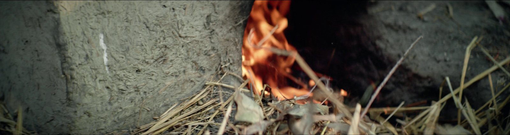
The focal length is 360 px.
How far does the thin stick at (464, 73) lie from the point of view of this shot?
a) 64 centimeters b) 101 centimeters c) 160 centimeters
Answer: a
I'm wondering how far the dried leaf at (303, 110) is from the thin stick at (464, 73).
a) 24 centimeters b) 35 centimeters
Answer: b
